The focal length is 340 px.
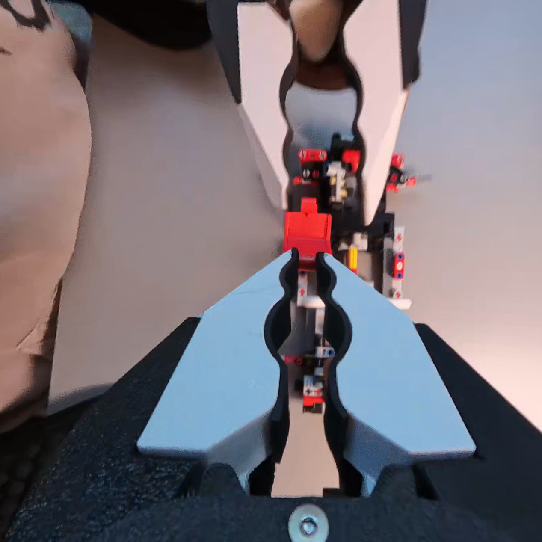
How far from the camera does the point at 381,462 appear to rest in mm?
64

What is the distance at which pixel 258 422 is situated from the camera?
0.222ft

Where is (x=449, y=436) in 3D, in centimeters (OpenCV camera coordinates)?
(3.4, 3.2, 6.1)

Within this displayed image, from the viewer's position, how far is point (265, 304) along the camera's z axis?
0.101 m

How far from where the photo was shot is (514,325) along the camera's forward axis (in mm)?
277

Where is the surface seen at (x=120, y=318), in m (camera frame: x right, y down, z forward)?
(-0.126, 0.043, 0.316)

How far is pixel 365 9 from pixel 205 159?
0.195m

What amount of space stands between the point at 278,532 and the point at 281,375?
33 mm

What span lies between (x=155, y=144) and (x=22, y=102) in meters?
0.091

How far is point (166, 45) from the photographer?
0.333 metres

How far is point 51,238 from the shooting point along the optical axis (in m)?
0.302

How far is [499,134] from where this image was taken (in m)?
0.297

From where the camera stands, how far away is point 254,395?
7.4 cm

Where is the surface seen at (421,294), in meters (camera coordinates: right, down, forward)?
(0.135, 0.022, 0.289)

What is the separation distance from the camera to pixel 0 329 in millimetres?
289
